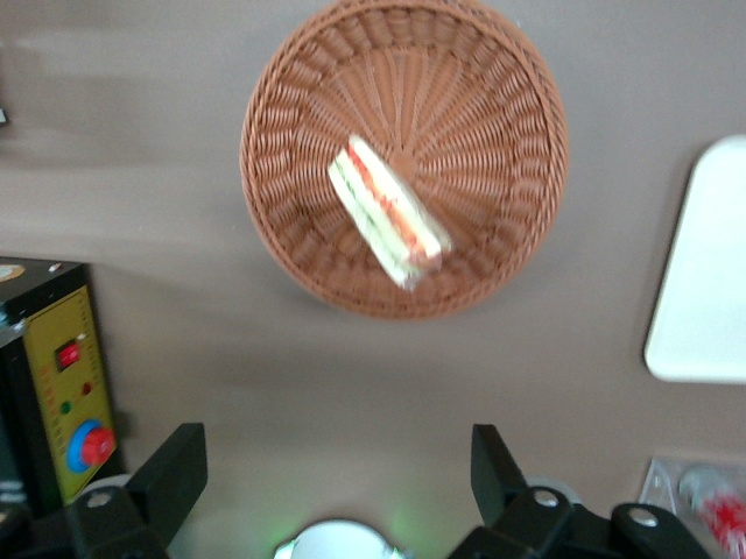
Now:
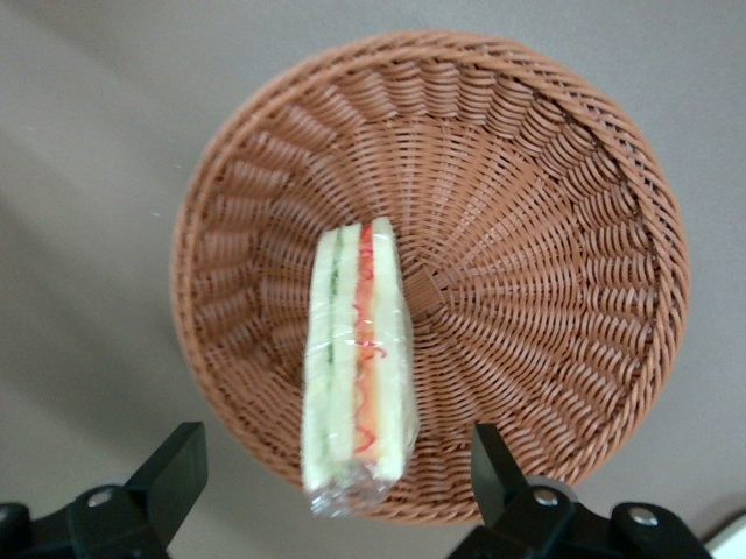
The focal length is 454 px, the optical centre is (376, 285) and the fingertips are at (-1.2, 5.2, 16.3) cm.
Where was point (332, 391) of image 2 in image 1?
[382, 234]
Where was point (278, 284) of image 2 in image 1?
[323, 217]
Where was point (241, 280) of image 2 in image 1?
[303, 228]
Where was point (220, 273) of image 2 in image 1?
[289, 229]
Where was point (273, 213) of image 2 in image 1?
[294, 179]
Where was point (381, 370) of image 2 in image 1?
[400, 207]
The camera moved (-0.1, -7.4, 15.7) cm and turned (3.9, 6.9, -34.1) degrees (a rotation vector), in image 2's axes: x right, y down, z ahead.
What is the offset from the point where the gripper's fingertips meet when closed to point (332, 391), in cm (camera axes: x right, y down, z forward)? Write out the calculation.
Match in image 1: (382, 234)
Lens distortion: small
Corrected for the turn = (382, 234) rotated by (-3.9, -6.9, 34.1) degrees = (349, 260)
Disparity in y = 260 - 391 = -131 px
Pixels from centre = 260 - 285 = -25 px
Depth = (focal length * move down - pixels from centre * move ahead) / disparity = (454 * (-7.4) - (-25) * 15.7) / (-131) = (-3359.6 - (-392.5)) / (-131) = -2967.1 / (-131) = 22.6 cm
Right of the camera = (x - centre x) * depth / focal length = (332 - 376) * 22.6 / 454 = -2.2 cm
Down from the camera = (y - centre y) * depth / focal length = (391 - 285) * 22.6 / 454 = 5.3 cm
From the fingertips = (right, down, depth) - fingertips = (-2.2, 5.3, 22.6) - (-1.2, 5.2, 16.3) = (-1.0, 0.1, 6.3) cm
Between the fingers? no
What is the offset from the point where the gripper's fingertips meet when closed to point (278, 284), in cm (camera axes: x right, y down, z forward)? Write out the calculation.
Match in image 1: (323, 217)
Lens distortion: small
Corrected for the turn = (323, 217) rotated by (-3.9, -6.9, 34.1) degrees = (310, 212)
Disparity in y = 212 - 284 = -72 px
Pixels from centre = 212 - 285 = -73 px
Depth = (focal length * move down - pixels from centre * move ahead) / disparity = (454 * (-7.4) - (-73) * 15.7) / (-72) = (-3359.6 - (-1146.1)) / (-72) = -2213.5 / (-72) = 30.7 cm
Right of the camera = (x - centre x) * depth / focal length = (278 - 376) * 30.7 / 454 = -6.6 cm
Down from the camera = (y - centre y) * depth / focal length = (284 - 285) * 30.7 / 454 = -0.1 cm
From the fingertips = (right, down, depth) - fingertips = (-6.6, -0.1, 30.7) - (-1.2, 5.2, 16.3) = (-5.4, -5.3, 14.4) cm
Between the fingers? no
